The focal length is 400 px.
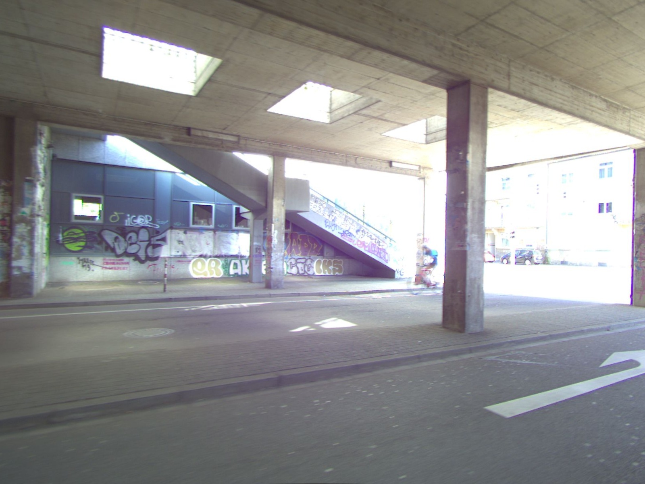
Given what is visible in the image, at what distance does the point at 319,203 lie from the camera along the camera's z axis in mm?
16672

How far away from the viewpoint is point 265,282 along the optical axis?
13765mm

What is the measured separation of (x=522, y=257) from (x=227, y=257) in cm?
3747

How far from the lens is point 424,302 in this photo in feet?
33.9

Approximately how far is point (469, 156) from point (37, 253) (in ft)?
38.6

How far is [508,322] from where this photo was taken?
713cm

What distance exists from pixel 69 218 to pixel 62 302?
524cm

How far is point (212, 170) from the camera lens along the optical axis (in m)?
13.2

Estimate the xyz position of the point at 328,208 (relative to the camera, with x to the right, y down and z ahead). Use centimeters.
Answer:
(26, -136, 1685)

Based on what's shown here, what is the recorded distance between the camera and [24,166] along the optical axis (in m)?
10.1

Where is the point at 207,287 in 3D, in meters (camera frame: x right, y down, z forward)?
(-3.59, 1.37, 12.32)

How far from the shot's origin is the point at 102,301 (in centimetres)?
1007

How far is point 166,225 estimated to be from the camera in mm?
15369

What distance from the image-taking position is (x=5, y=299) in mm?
9333

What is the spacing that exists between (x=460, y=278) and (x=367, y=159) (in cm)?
987

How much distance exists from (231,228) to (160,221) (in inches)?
110

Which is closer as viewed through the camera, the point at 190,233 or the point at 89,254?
the point at 89,254

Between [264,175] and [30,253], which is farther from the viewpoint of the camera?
[264,175]

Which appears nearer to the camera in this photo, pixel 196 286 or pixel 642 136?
pixel 642 136

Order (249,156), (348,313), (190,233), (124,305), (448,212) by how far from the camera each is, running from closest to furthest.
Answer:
1. (448,212)
2. (348,313)
3. (124,305)
4. (249,156)
5. (190,233)

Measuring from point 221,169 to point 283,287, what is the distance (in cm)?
436

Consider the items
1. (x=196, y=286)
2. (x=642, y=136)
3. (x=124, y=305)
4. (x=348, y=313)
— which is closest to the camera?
(x=348, y=313)

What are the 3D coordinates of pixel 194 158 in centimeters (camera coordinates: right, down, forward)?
(-415, -259, 1285)
